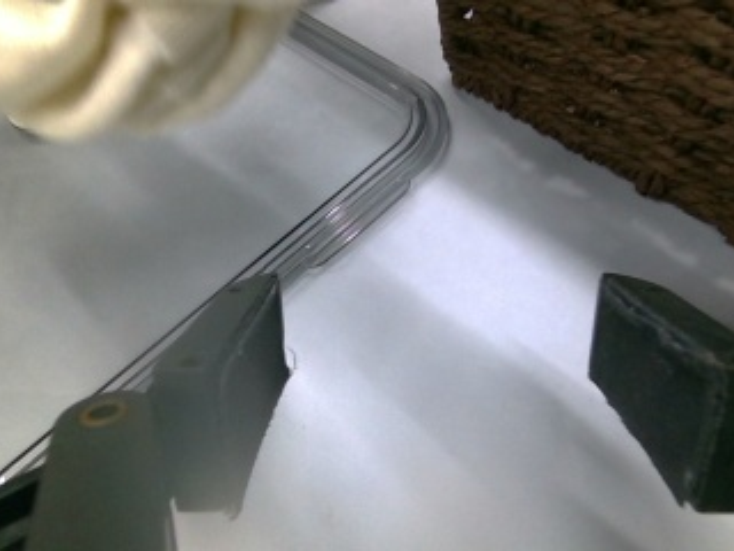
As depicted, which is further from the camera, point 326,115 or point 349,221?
point 326,115

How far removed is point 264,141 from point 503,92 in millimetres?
86

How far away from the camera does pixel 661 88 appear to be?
0.119 metres

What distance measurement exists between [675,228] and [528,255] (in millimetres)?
42

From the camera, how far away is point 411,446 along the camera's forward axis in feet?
0.400

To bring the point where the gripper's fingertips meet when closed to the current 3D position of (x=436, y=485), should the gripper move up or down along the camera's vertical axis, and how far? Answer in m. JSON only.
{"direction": "down", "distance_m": 0.043}

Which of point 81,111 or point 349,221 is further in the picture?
point 349,221

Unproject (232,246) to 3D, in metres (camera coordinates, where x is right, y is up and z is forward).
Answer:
(-0.043, 0.009, 0.163)

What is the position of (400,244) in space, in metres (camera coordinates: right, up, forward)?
(0.010, 0.009, 0.151)

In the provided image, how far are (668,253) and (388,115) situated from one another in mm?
102

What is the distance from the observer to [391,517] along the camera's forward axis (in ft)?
0.377

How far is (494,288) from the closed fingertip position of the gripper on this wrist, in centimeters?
3.4

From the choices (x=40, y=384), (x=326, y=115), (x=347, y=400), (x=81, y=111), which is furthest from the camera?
(x=326, y=115)

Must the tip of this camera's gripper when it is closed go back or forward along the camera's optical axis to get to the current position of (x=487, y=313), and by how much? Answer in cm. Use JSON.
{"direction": "forward", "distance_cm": 2.3}

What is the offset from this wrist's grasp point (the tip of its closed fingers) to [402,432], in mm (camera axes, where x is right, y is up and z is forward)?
(-6, -33, 12)

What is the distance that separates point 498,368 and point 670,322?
5.8 cm

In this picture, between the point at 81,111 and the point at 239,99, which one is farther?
the point at 239,99

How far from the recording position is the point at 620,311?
82mm

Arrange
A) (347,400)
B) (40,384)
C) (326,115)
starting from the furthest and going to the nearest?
(326,115)
(40,384)
(347,400)

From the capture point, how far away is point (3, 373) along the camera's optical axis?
0.156 m

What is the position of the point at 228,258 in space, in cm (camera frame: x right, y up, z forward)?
(-4.4, 0.5, 16.1)

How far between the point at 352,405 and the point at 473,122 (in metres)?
0.103

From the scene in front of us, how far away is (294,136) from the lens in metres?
0.182

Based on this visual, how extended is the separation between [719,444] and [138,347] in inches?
5.66

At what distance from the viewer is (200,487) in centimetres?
6.5

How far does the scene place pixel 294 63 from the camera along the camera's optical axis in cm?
20.4

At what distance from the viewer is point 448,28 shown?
0.165 metres
